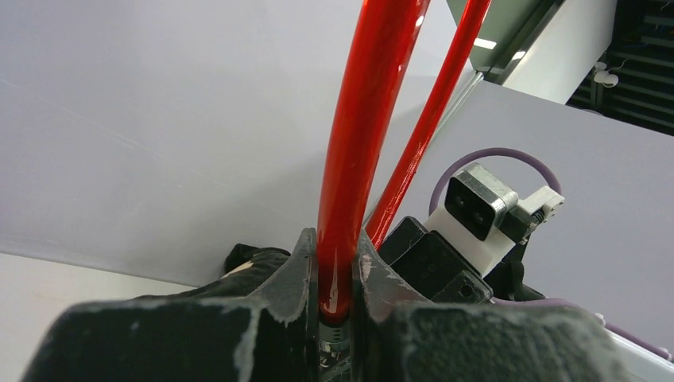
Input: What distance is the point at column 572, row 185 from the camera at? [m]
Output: 0.861 m from the camera.
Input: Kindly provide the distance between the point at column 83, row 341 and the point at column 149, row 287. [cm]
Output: I get 75.8 cm.
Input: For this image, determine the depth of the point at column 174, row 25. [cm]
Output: I'd estimate 54.5 cm.
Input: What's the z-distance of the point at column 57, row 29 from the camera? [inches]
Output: It's 18.2 in away.
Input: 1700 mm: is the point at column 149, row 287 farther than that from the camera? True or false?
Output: False.
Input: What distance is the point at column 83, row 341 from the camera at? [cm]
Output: I'd say 3.2 cm.
